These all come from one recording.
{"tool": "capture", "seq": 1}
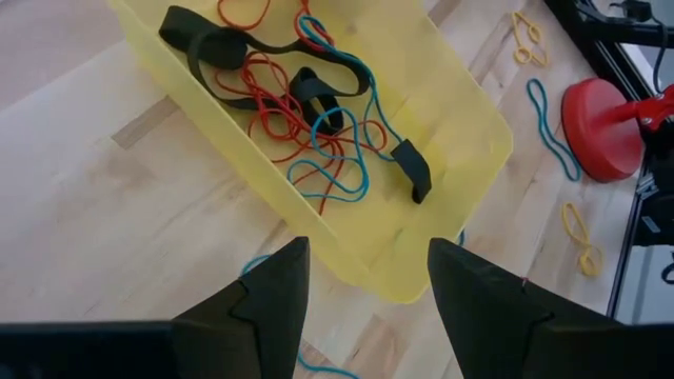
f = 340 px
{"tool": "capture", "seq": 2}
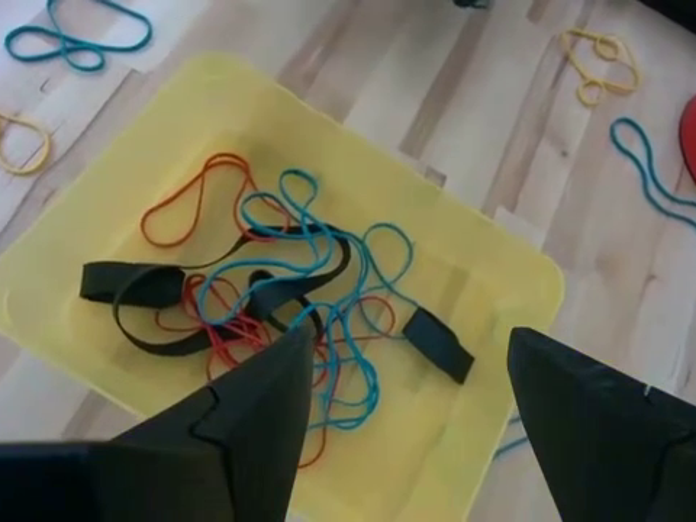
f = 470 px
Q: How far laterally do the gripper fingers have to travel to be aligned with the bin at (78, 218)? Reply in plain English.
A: Estimate: 17.9cm to the left.
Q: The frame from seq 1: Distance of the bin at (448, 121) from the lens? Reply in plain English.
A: It's about 32.3cm away.
